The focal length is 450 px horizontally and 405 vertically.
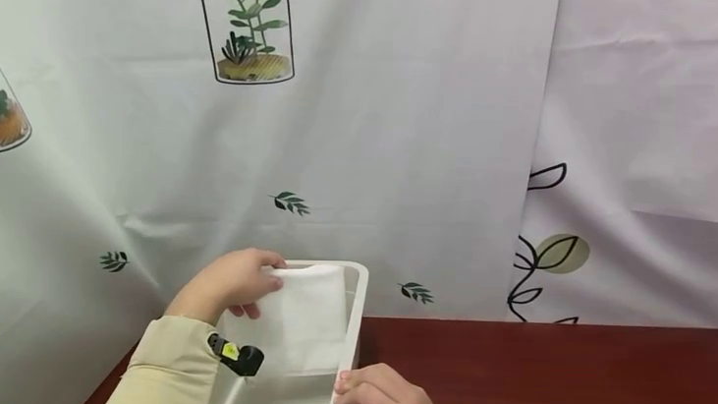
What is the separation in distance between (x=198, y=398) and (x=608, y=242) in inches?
24.37

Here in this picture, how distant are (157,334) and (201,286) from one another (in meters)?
0.073

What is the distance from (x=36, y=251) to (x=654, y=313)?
2.891ft

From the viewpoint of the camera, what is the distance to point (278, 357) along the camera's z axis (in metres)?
0.583

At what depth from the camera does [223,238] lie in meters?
0.755

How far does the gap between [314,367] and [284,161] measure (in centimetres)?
33.6

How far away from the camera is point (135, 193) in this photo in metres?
0.711

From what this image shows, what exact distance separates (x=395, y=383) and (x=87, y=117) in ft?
1.914

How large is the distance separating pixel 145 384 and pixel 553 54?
617mm

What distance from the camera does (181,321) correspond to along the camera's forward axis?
1.346ft

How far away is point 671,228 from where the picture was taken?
66.3 centimetres

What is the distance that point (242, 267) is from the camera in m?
0.502

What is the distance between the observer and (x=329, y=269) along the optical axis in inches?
23.57

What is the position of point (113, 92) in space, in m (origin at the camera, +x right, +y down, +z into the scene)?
(-0.351, -0.174, 0.625)

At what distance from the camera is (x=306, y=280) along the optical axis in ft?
1.912

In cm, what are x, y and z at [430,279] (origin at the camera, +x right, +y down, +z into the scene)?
(11.8, 14.4, 76.6)

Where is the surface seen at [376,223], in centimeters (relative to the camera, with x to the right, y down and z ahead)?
(2.7, 4.0, 73.4)

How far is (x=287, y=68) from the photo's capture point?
616 mm
